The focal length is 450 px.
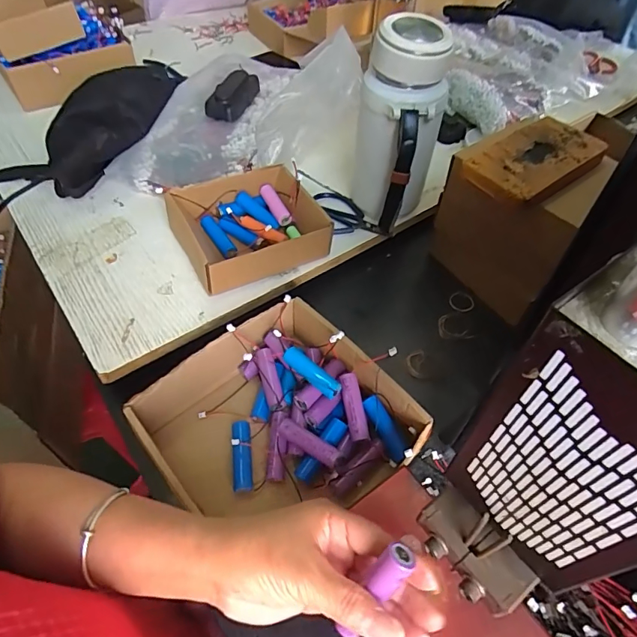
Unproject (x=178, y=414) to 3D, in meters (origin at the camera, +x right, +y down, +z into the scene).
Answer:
(-0.144, 0.098, 0.465)

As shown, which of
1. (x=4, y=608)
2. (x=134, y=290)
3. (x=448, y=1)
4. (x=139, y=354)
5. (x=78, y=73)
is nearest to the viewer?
(x=4, y=608)

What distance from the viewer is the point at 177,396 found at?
1.479 ft

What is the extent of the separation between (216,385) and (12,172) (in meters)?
0.472

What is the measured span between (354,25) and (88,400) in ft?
2.567

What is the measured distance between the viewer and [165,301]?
524mm

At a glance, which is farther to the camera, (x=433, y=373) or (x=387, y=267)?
(x=387, y=267)

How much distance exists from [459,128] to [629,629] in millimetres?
682

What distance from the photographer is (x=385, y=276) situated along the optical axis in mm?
608

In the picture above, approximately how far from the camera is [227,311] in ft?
1.686

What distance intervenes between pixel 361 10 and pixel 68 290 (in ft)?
2.038

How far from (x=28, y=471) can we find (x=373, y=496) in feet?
0.845

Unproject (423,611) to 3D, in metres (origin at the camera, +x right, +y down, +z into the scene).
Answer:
(0.059, 0.166, 0.256)

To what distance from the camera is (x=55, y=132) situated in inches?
23.86

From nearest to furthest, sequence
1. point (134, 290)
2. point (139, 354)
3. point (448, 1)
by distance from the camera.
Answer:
point (139, 354)
point (134, 290)
point (448, 1)

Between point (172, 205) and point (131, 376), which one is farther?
point (172, 205)

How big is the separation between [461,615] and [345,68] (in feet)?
1.906

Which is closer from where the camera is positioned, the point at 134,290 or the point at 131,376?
the point at 131,376

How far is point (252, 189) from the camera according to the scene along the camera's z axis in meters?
0.599

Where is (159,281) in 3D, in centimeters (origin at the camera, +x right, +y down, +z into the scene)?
(-18.9, -4.4, 54.1)

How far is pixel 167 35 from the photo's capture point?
1.027 m

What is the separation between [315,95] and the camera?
0.566m

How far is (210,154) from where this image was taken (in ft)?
2.101
